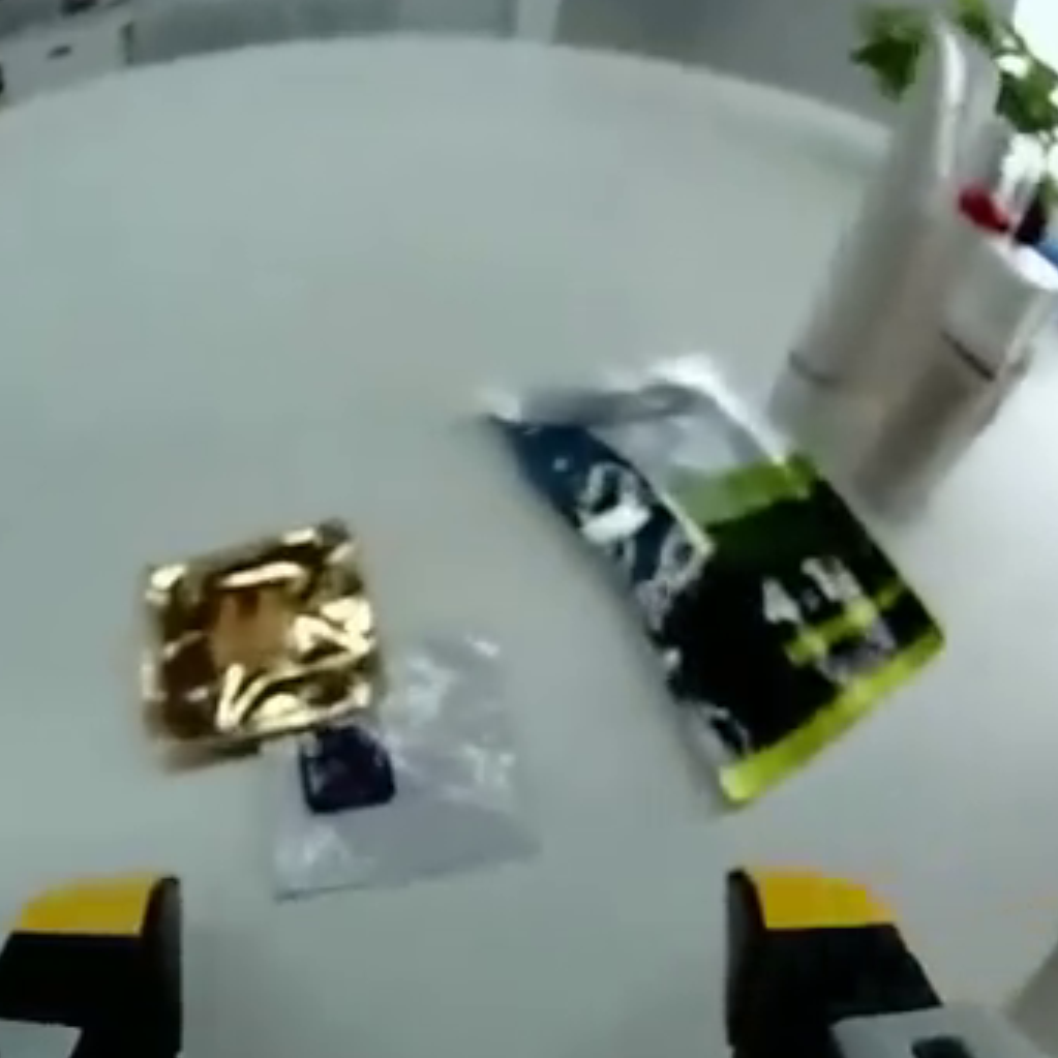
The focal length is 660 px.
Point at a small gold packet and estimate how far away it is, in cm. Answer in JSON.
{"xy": [262, 628], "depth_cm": 17.7}
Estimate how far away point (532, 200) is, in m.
0.349
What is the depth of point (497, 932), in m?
0.139
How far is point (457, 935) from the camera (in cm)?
13.9
